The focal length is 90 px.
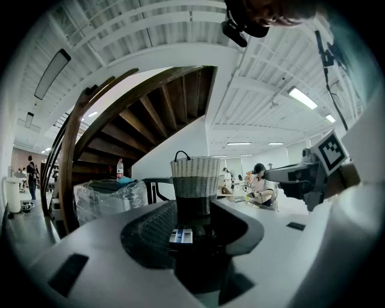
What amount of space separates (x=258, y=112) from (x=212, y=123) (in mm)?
1449

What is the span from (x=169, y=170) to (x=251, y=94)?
250.8 centimetres

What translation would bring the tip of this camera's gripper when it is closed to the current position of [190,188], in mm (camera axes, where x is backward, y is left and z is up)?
(-501, 20, -186)

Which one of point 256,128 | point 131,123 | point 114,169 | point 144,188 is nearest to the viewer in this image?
point 144,188

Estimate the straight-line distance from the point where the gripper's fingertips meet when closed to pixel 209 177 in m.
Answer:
0.537

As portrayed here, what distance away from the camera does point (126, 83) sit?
822 mm

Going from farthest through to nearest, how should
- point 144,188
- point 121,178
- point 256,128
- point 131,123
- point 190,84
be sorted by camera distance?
point 256,128 > point 190,84 > point 131,123 > point 144,188 > point 121,178

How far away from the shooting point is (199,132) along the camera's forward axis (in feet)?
7.165

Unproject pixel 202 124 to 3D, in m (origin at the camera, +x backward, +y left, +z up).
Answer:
(-2.224, -0.262, 0.771)

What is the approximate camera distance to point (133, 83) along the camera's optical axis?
83.0cm

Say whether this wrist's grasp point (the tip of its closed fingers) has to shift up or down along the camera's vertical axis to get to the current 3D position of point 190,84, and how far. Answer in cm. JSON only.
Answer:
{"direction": "up", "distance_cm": 114.5}

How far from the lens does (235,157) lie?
493.9cm

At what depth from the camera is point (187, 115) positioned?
6.700 ft

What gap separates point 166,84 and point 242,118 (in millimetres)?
2466

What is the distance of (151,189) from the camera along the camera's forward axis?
1345 millimetres

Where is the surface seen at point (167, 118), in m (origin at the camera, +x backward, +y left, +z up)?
(-1.584, 0.455, 0.663)

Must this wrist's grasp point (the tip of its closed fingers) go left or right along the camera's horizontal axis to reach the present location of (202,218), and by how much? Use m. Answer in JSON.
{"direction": "right", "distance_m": 0.061}

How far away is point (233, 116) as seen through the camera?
2.441 metres

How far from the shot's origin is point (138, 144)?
65.36 inches

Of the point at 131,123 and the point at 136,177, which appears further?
the point at 136,177

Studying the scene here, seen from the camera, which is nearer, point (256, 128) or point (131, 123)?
point (131, 123)

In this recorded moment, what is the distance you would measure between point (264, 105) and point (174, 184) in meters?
2.764

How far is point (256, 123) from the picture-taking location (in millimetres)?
2775

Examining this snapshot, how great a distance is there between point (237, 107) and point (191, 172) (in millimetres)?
2304

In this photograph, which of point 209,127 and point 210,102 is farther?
point 209,127

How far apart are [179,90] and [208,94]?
28.09 inches

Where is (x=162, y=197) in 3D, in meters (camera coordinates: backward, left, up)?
(-1.350, 0.486, -0.691)
